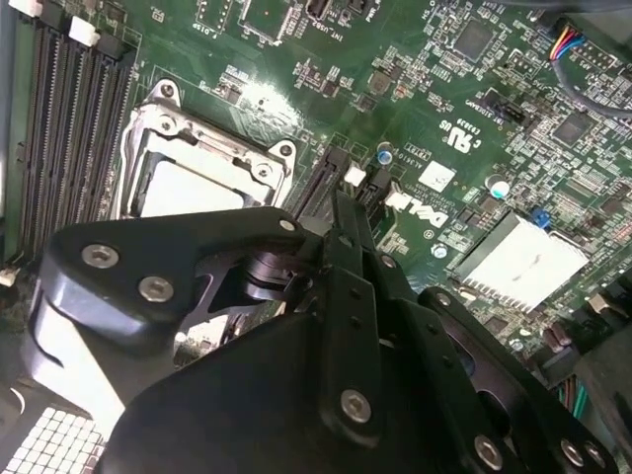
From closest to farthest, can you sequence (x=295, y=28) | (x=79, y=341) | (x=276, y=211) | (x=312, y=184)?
(x=79, y=341) < (x=276, y=211) < (x=295, y=28) < (x=312, y=184)

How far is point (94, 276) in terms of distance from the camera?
0.070 m

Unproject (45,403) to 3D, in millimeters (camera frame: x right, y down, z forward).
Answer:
(-169, 106, 243)

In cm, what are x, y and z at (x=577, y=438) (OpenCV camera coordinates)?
(5.8, 4.5, 8.6)

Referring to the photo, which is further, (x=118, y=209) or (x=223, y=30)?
(x=118, y=209)

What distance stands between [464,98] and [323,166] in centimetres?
6.5

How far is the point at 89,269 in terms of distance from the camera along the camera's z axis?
0.233 feet

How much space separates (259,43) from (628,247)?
0.657ft

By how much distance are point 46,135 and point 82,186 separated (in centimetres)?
2.8

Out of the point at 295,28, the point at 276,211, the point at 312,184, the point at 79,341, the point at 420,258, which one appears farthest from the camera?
the point at 420,258

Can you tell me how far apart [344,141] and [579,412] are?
19.2 cm

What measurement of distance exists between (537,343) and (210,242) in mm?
222

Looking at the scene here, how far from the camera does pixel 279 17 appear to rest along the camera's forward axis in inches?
5.81

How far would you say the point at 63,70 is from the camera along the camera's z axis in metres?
0.161

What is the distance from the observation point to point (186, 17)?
0.149 m

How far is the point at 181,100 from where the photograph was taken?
16.6 cm

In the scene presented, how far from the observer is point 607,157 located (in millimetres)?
169

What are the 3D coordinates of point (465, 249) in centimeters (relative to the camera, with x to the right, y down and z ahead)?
(7.8, 0.8, 20.1)

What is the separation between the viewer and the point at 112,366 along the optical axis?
69 mm

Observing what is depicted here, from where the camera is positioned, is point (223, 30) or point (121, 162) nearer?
point (223, 30)

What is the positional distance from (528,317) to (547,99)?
124 mm

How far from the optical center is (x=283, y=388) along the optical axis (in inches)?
2.80

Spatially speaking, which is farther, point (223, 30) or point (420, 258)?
point (420, 258)
